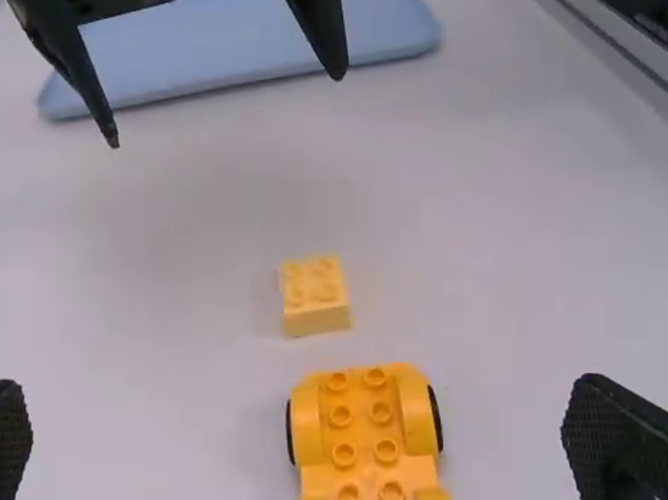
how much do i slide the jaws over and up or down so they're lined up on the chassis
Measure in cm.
right: 3.0 cm, down: 10.6 cm
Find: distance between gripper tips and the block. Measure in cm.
18.9 cm
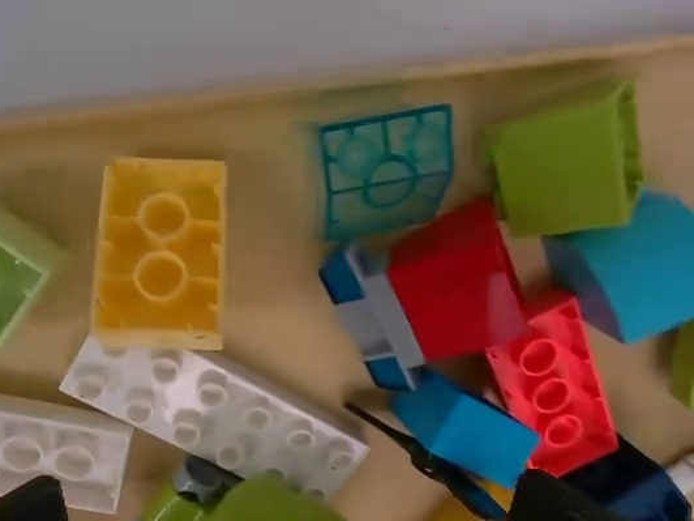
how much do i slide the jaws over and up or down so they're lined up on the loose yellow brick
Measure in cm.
left: 3.3 cm, up: 2.1 cm
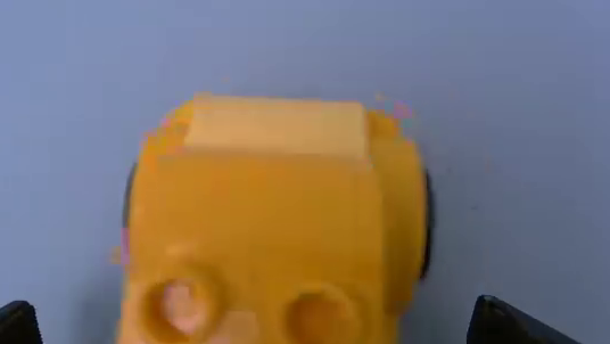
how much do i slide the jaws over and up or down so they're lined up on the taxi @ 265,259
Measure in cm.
right: 0.2 cm, up: 2.9 cm
